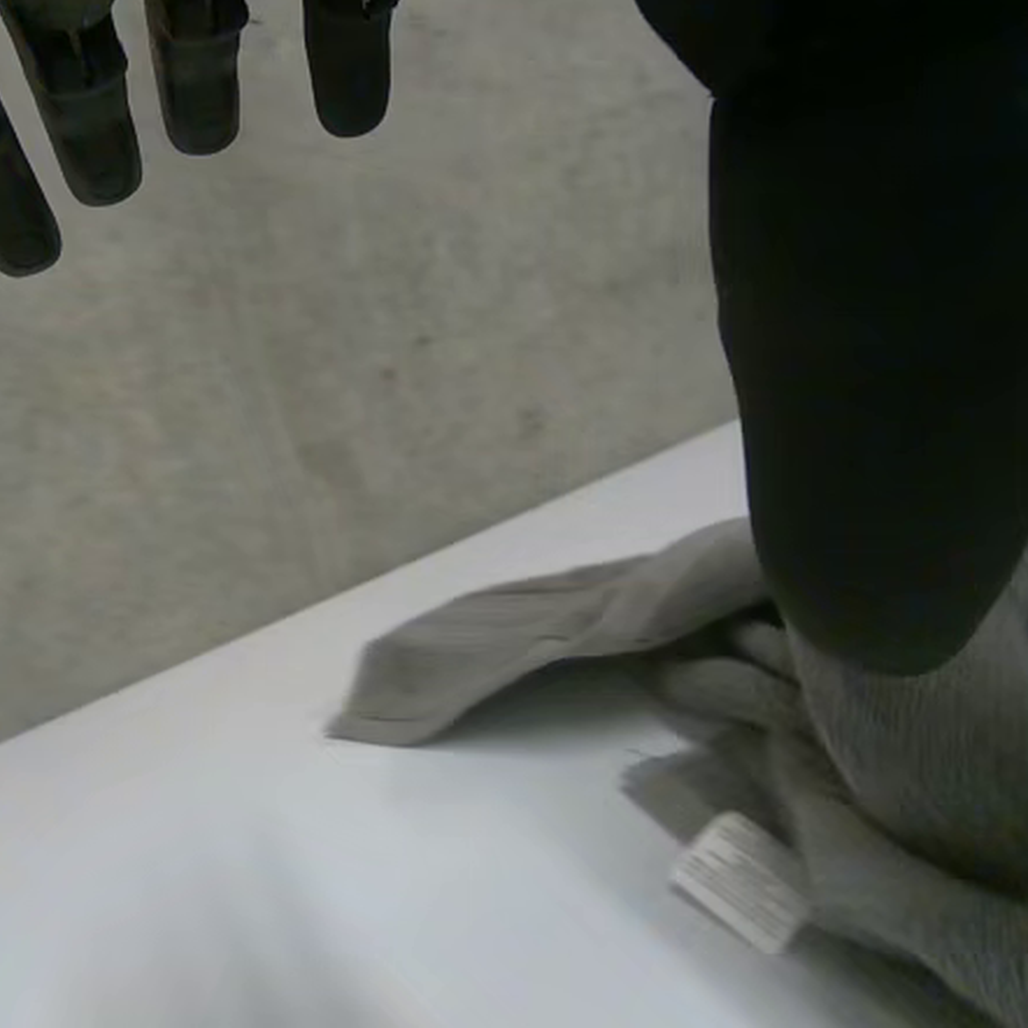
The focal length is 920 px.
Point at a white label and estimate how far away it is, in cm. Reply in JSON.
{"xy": [738, 880], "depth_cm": 31.1}
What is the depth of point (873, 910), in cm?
25.5
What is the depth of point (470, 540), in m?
0.756
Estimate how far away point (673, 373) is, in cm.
82.7
